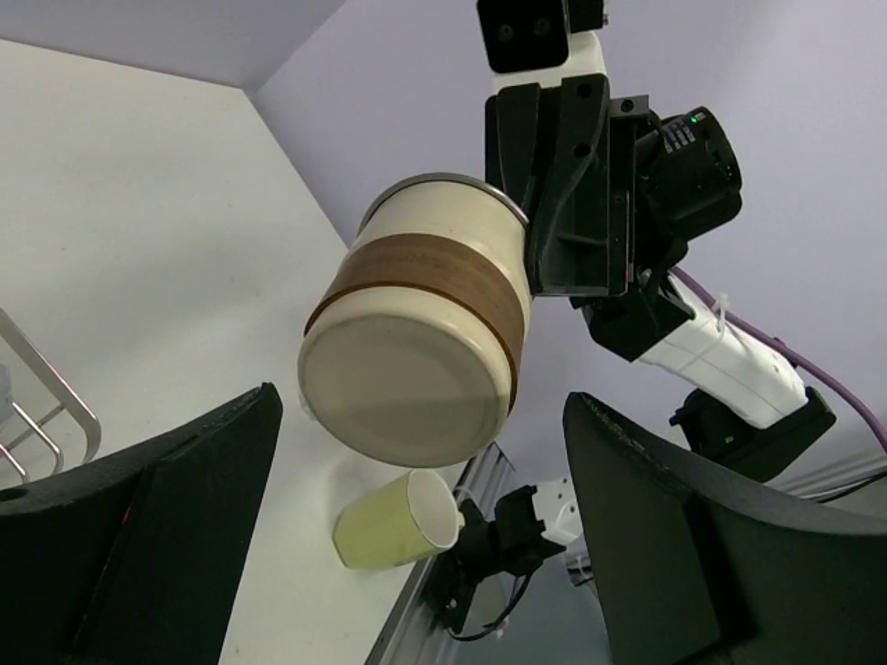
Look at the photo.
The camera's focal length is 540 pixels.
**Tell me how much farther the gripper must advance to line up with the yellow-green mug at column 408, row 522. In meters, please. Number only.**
0.104

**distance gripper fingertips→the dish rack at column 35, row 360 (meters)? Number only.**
0.267

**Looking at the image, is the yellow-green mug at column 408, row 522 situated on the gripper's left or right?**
left

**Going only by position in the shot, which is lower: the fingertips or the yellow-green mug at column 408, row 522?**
the yellow-green mug at column 408, row 522

